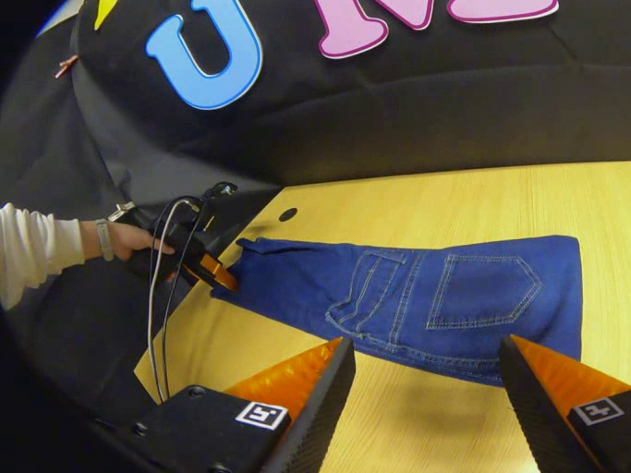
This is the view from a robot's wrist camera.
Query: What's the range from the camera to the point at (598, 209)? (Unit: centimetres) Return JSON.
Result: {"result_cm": 27.7}
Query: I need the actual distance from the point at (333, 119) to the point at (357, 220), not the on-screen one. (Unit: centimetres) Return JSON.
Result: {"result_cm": 23.6}
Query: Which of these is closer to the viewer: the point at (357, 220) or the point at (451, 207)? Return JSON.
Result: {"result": "point at (451, 207)"}
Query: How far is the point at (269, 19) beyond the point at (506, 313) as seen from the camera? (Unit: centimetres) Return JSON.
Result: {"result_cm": 13.5}
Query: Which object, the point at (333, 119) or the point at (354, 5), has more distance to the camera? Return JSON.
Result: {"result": "point at (333, 119)"}
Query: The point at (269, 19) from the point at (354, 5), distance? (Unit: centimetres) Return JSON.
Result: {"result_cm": 16.5}
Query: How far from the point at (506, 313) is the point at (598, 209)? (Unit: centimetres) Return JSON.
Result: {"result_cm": 25.0}
